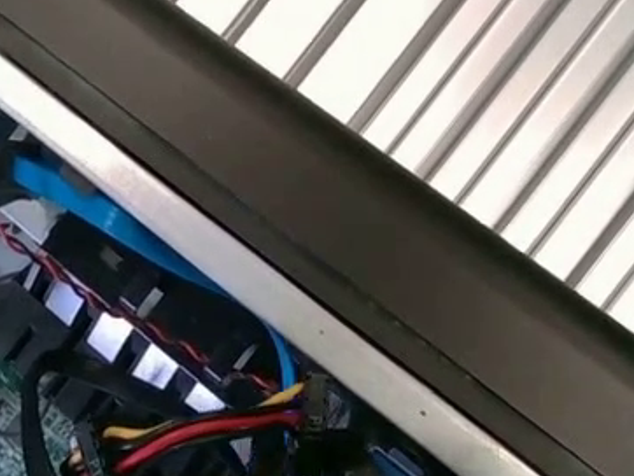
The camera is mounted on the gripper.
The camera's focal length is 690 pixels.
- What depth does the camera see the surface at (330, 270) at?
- 15.8 centimetres
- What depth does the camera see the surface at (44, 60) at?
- 17.1 centimetres
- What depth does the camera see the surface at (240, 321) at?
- 22.3 centimetres
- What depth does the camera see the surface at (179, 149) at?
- 16.4 centimetres
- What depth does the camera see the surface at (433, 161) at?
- 33.8 centimetres
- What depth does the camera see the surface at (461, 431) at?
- 15.2 centimetres
